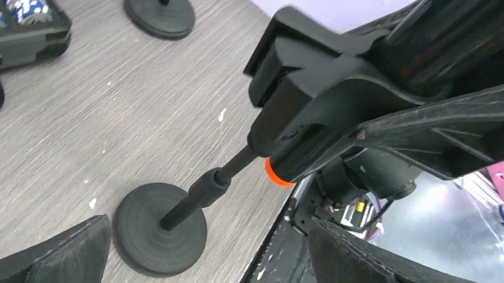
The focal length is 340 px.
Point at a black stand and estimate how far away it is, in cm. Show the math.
Pixel: (159, 11)
Endpoints: (128, 16), (194, 16)
Apparent size = 194 - 128 = 66 px
True size ≈ 10.8 cm
Depth = focal length × true size / apparent size = 340 × 10.8 / 66 = 55.6 cm
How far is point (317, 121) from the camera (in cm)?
16.5
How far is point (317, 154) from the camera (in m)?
0.203
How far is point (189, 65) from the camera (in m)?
0.521
